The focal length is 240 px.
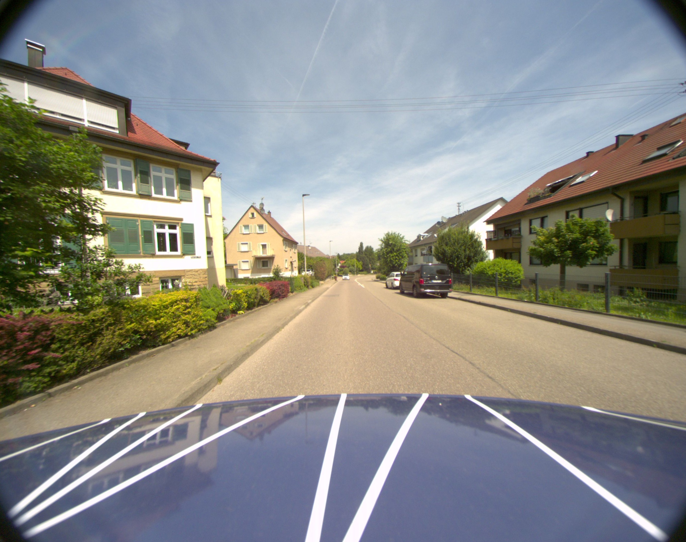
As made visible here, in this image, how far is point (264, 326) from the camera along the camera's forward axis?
699 cm

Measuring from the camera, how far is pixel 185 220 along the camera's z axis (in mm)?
13587

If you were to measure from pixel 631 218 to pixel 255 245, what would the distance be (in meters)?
37.7

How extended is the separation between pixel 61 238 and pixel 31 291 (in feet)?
2.27

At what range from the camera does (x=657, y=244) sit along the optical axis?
43.8ft

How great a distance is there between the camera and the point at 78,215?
137 inches

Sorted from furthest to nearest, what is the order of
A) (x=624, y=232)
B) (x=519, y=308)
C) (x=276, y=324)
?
(x=624, y=232) → (x=519, y=308) → (x=276, y=324)

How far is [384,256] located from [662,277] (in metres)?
35.2

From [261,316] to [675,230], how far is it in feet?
63.7

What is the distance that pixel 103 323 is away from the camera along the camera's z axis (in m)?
3.46

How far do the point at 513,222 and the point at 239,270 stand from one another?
35.4m

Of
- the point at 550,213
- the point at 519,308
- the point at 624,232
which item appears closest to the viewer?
the point at 519,308

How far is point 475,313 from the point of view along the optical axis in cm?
905

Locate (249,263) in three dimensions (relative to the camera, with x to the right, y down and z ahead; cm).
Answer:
(-1459, -161, 3701)

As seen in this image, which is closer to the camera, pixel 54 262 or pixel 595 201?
pixel 54 262

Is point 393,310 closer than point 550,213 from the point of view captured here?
Yes

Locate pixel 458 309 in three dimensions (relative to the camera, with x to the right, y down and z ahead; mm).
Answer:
(4886, 1512, 10285)

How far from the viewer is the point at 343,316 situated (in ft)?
29.4

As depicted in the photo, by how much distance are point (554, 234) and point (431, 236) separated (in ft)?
99.9

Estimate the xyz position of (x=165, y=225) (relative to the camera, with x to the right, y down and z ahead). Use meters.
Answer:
(-9.70, -2.63, 13.09)

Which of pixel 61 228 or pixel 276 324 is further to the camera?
pixel 276 324

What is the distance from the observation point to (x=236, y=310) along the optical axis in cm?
762

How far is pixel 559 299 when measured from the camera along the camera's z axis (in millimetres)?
8998
